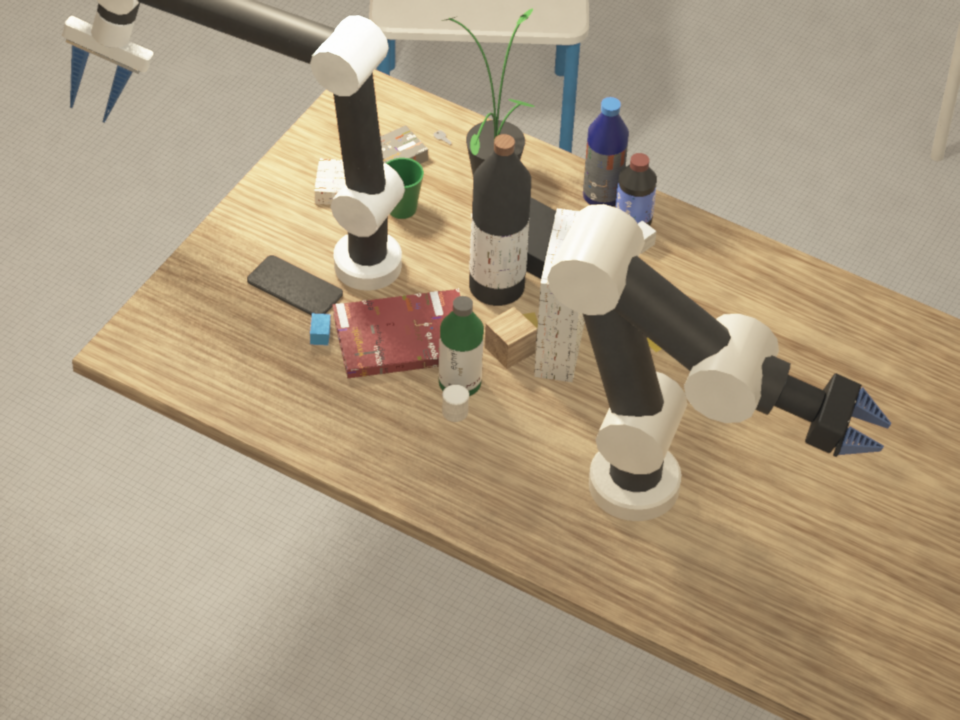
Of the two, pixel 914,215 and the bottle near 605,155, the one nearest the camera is the bottle near 605,155.
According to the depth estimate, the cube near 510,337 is 4.0 meters from the camera.
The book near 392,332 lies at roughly 4.1 meters from the camera.
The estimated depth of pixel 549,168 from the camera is 4.3 meters.
